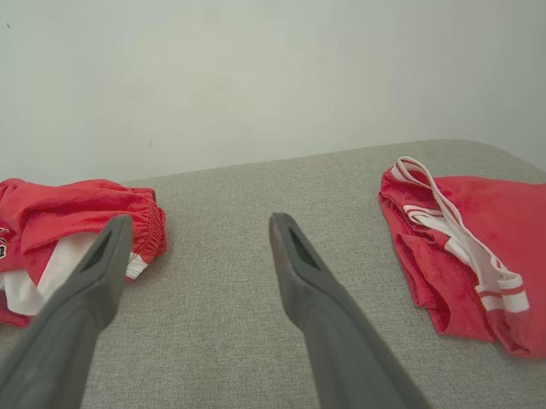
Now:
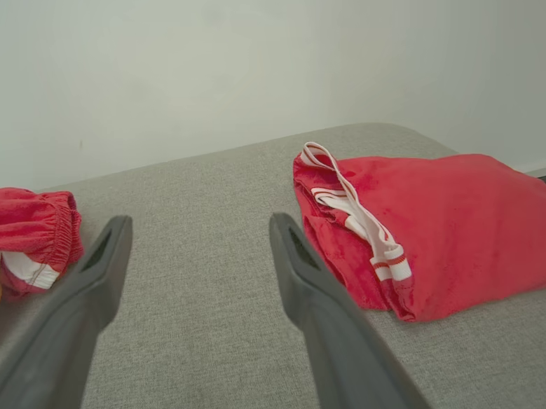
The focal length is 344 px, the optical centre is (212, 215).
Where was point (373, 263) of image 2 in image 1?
[479, 291]
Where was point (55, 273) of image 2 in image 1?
[144, 264]
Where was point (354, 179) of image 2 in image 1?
[453, 199]
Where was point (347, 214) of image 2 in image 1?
[447, 236]
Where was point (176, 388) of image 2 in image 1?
[264, 396]
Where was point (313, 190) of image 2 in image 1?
[406, 207]
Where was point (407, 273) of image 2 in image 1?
[525, 305]
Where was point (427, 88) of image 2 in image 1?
[518, 106]
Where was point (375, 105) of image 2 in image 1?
[458, 120]
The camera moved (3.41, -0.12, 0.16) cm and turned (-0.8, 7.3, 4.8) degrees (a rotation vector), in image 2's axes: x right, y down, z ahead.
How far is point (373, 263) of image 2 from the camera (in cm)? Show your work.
Same point in image 1: (479, 291)
Lens distortion: too large to triangulate
Estimated depth ≈ 22.5 cm
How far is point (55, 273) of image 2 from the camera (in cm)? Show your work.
Same point in image 1: (144, 264)
Lens distortion: small
Corrected for the turn = (144, 264) rotated by (0.8, -7.3, -4.8) degrees = (102, 268)
Disparity in x = 102 - 55 = 47 px
Pixels from centre = 102 - 212 = -110 px
Depth = (focal length * move right - pixels from centre * move ahead) / disparity = (344 * 3.41 - (-110) * 0.16) / 47 = (1173.04 - (-17.6)) / 47 = 1190.64 / 47 = 25.3 cm
